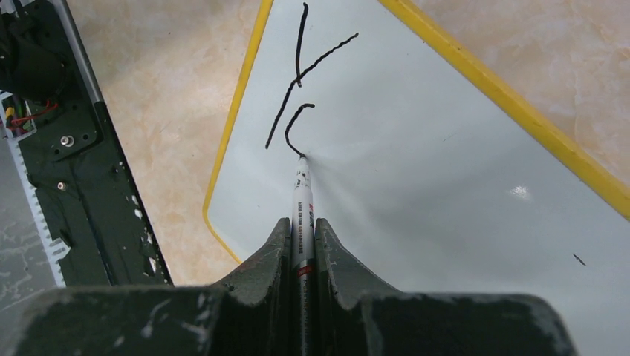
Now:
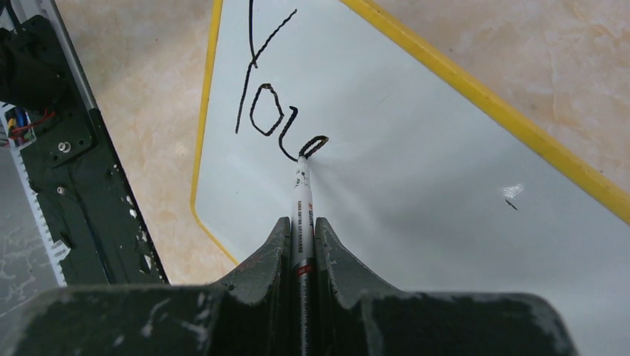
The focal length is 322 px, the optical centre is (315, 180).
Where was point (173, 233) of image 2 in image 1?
[180, 236]
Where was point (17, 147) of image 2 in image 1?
[15, 137]
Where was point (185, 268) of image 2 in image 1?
[191, 272]
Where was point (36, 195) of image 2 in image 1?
[34, 189]
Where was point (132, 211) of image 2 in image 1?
[137, 212]
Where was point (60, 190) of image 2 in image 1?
[61, 185]
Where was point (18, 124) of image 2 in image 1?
[16, 114]
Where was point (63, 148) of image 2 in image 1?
[66, 142]
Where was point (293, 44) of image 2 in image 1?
[348, 68]
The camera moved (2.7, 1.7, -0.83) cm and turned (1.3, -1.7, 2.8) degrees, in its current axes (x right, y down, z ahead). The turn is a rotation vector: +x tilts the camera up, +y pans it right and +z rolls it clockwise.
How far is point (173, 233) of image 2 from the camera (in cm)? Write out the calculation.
Match in image 1: (180, 236)
Lens distortion: small
Without the rotation = (180, 236) rotated by (-1.3, 1.7, -2.8) degrees = (194, 249)
Parallax in x = 194 - 173 = 21 px
Pixels from centre = 194 - 315 = -121 px
Depth = (focal length · move right - pixels from centre · move ahead) / parallax = (322 · 2.7 - (-121) · (-0.83)) / 21 = (869.4 - 100.43) / 21 = 768.97 / 21 = 36.6 cm
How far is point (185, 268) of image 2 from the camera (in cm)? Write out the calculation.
Match in image 1: (191, 272)
Lens distortion: small
Without the rotation = (191, 272) rotated by (-1.3, 1.7, -2.8) degrees = (206, 285)
Parallax in x = 206 - 185 = 21 px
Pixels from centre = 206 - 315 = -109 px
Depth = (focal length · move right - pixels from centre · move ahead) / parallax = (322 · 2.7 - (-109) · (-0.83)) / 21 = (869.4 - 90.47) / 21 = 778.93 / 21 = 37.1 cm
